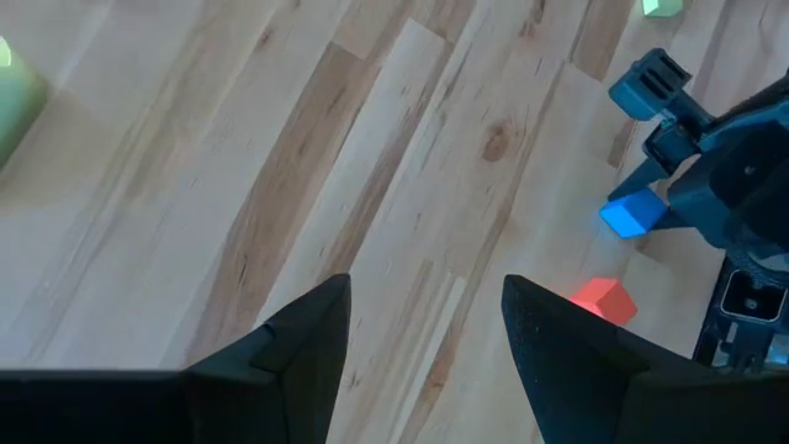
Prompt: Would a leftward move of the gripper carry it toward the red-orange bar block at pixel (x=604, y=297)?
Response: No.

Prompt: Regarding the picture, is the red-orange bar block at pixel (x=604, y=297) down or up from the blue cube at pixel (x=631, y=213)?
Response: Down.

Prompt: Quick check: is the blue cube at pixel (x=631, y=213) on the right side of the gripper?
Response: Yes.

